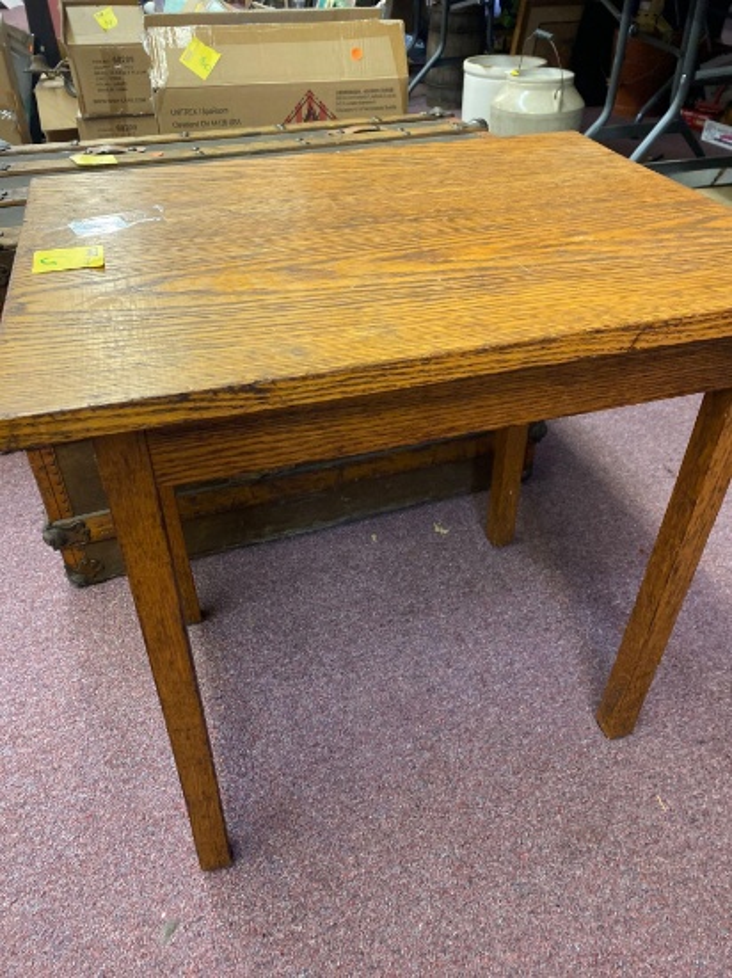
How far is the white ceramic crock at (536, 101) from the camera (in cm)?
250.8
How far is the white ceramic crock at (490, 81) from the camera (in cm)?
280.7
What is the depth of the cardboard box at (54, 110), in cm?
240.0
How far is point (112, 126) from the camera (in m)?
2.066
